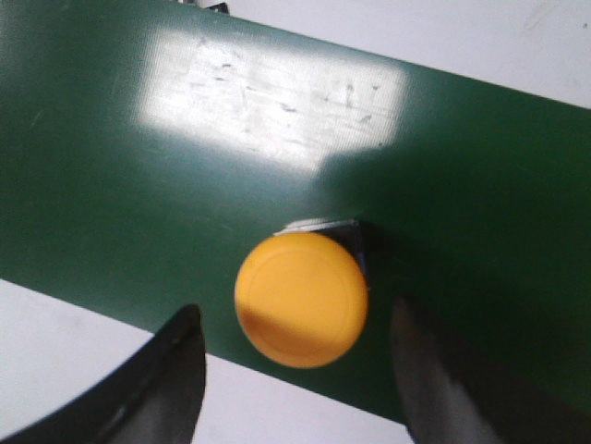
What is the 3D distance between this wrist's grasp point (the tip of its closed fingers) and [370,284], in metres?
0.088

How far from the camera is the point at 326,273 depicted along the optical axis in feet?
0.380

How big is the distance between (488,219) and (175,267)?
0.454 ft

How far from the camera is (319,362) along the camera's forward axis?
11.8cm

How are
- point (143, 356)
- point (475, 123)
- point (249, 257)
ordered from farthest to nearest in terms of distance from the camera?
1. point (475, 123)
2. point (249, 257)
3. point (143, 356)

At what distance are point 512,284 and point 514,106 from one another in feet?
0.237

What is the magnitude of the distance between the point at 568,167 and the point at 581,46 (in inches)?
3.96

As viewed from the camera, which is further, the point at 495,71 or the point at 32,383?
the point at 32,383

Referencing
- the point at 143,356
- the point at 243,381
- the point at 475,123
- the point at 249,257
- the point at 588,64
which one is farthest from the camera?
the point at 243,381

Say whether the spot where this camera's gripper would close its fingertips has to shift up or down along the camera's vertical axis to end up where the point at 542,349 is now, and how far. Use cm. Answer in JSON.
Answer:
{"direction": "down", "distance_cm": 2.5}

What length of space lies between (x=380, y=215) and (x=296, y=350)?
9.2 cm

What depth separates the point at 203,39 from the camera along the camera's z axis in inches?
7.93

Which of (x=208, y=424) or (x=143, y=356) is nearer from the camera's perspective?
(x=143, y=356)

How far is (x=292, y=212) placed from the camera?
20.1 cm

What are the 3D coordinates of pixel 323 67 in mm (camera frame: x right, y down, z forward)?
(13, -61, 194)

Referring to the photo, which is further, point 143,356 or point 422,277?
point 422,277

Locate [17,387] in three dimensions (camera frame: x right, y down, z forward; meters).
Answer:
(-0.185, 0.118, 0.308)

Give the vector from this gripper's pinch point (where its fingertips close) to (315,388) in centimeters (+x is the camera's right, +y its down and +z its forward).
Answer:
(0.7, 4.7, 8.9)

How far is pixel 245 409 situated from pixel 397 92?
0.696 ft

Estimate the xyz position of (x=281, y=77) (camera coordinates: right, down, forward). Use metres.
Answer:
(-0.005, -0.058, 0.198)

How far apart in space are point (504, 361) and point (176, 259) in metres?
0.149

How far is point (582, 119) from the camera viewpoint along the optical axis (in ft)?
0.594

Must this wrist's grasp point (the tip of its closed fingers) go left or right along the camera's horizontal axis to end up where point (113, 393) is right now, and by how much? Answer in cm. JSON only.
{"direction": "left", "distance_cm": 3.2}

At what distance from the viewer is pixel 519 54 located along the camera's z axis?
24.7 cm

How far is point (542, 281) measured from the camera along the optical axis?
188 millimetres

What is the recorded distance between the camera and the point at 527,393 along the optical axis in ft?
0.236

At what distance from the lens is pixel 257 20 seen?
26.8 cm
